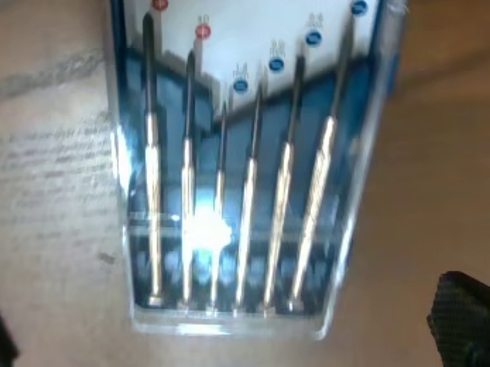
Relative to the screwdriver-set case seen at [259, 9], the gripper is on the left.
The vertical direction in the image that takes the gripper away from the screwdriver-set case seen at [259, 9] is down.
